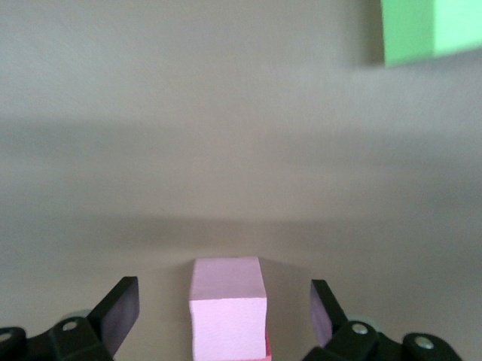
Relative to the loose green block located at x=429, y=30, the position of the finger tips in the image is lower.
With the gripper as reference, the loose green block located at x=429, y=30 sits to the right.
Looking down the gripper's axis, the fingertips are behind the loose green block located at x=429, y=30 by 4.1 cm.
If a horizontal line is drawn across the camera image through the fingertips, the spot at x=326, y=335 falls below it.
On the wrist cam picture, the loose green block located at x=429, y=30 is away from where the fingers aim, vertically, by 16.1 cm up.
